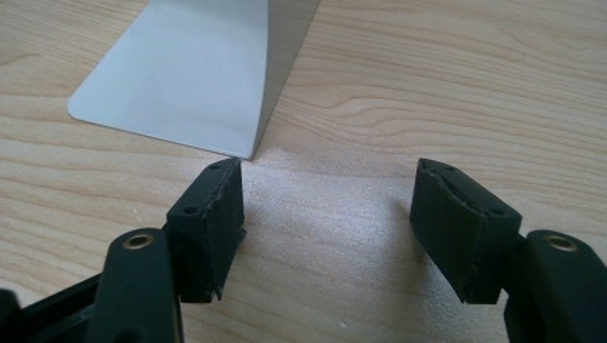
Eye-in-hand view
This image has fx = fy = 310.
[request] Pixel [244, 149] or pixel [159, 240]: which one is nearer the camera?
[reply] pixel [159, 240]
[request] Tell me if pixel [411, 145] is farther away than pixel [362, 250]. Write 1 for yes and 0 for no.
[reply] 1
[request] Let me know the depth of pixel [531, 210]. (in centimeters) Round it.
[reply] 11 cm
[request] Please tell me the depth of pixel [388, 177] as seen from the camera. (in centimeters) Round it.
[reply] 12 cm
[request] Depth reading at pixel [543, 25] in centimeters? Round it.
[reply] 16 cm
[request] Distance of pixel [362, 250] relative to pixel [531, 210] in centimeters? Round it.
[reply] 6 cm
